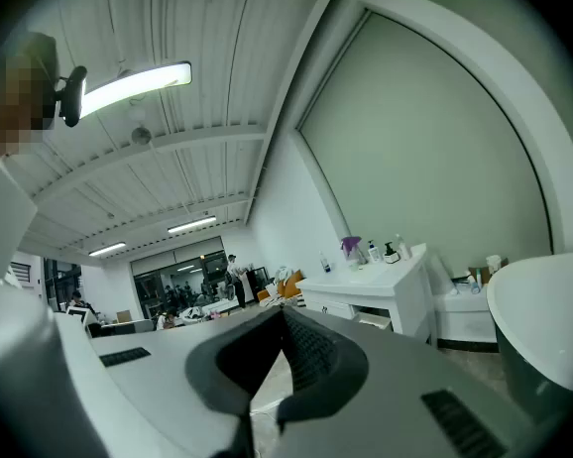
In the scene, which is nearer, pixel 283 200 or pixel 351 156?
pixel 351 156

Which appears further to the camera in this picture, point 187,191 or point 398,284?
point 187,191

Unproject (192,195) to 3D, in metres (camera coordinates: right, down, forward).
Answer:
(-1.965, -0.712, 2.817)

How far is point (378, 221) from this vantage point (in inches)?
47.36

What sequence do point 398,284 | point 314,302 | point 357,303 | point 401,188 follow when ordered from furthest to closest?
point 314,302 > point 401,188 > point 357,303 > point 398,284

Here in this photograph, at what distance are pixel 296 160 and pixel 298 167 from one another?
9.2 centimetres

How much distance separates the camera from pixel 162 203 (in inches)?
99.81

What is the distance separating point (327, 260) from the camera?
169.9cm

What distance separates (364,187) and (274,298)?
2400 millimetres

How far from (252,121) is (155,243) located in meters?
4.790

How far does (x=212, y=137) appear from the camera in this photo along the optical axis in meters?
1.565

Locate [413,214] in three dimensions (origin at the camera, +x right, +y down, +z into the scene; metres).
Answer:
(0.935, -0.112, 0.910)

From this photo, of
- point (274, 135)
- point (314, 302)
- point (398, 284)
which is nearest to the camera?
point (398, 284)

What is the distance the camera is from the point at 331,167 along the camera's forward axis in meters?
1.518

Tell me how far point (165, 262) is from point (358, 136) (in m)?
5.689

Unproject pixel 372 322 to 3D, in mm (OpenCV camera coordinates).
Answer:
(493, 531, 701)

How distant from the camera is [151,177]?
1.845 m

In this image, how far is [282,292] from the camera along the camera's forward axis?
2666mm

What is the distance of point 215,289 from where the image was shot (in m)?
4.274

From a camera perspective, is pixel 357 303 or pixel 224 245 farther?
pixel 224 245

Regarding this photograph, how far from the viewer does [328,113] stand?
1.304m

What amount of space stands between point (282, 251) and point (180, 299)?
384.8cm

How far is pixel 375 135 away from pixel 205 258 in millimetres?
5085
